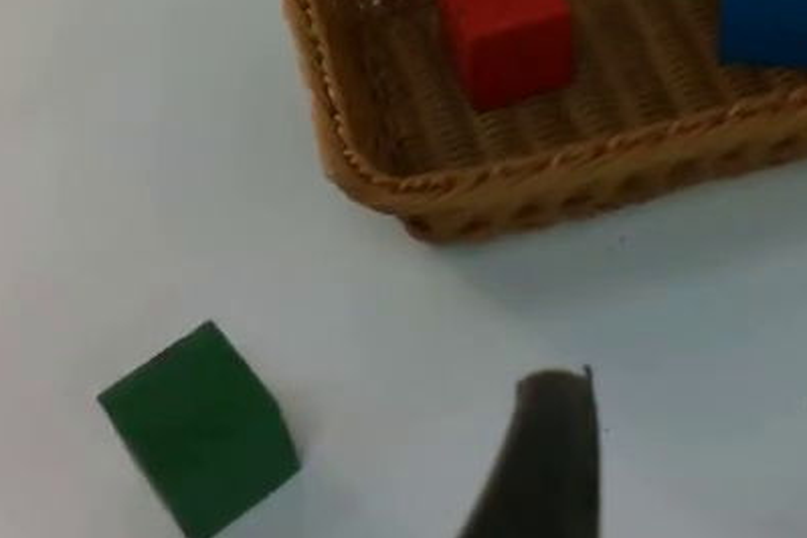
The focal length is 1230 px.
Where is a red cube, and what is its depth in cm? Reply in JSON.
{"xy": [508, 19], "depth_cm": 54.9}
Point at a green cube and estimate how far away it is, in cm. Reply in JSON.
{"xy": [197, 421], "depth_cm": 43.9}
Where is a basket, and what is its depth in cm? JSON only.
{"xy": [472, 170], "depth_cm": 48.4}
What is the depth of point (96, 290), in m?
0.539
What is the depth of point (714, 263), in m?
0.532
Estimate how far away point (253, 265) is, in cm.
54.4
